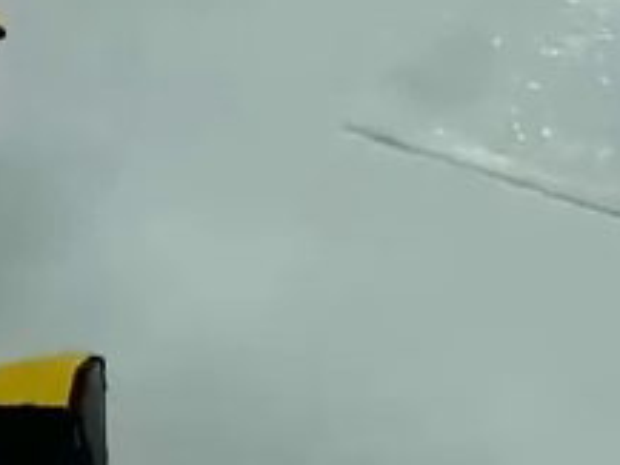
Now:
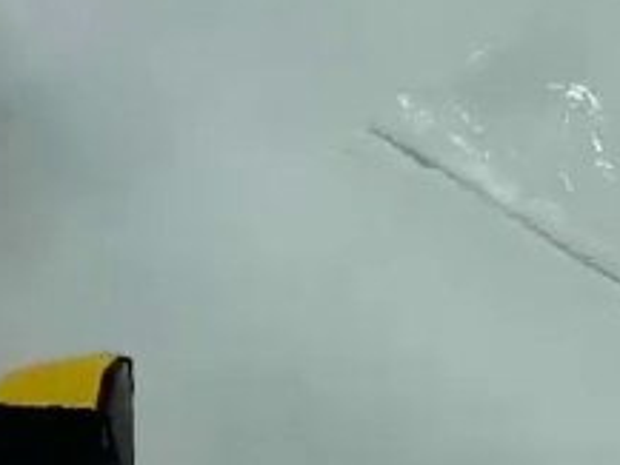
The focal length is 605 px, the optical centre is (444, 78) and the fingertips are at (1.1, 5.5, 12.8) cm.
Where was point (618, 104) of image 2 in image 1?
[548, 75]
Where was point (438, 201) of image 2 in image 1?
[413, 170]
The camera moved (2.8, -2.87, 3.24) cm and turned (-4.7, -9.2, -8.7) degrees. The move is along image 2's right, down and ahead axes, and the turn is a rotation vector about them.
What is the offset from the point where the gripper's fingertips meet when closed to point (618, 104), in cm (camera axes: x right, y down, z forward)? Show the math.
Same point in image 1: (548, 75)
Lens distortion: small
Without the rotation = (548, 75) rotated by (4.7, 9.2, 8.7) degrees = (655, 48)
Parallax in y = 48 - 104 = -56 px
Pixels from centre = 48 - 78 = -30 px
Depth = (focal length × move down - pixels from centre × move ahead) / parallax = (605 × (-2.87) - (-30) × 3.24) / (-56) = (-1736.35 - (-97.2)) / (-56) = -1639.15 / (-56) = 29.3 cm
Right of the camera ≈ 8.7 cm
Down from the camera ≈ 1.3 cm
Offset = (right, down, depth) - fingertips = (8.7, 1.3, 29.3) - (1.1, 5.5, 12.8) = (7.6, -4.2, 16.5) cm
Would closing now pinch that exact spot? no
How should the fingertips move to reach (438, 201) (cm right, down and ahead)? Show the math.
Same point in image 1: (413, 170)
Lens distortion: small
Without the rotation = (413, 170) rotated by (4.7, 9.2, 8.7) degrees = (500, 122)
Parallax in y = 122 - 201 = -79 px
Pixels from centre = 122 - 78 = 44 px
Depth = (focal length × move down - pixels from centre × move ahead) / parallax = (605 × (-2.87) - 44 × 3.24) / (-79) = (-1736.35 - 142.56) / (-79) = -1878.91 / (-79) = 23.8 cm
Right of the camera = (x - centre x) × depth / focal length = (438 - 444) × 23.8 / 605 = -0.2 cm
Down from the camera = (y - centre y) × depth / focal length = (201 - 78) × 23.8 / 605 = 4.8 cm
Offset = (right, down, depth) - fingertips = (-0.2, 4.8, 23.8) - (1.1, 5.5, 12.8) = (-1.3, -0.7, 11.0) cm
Would closing now pinch that exact spot? no
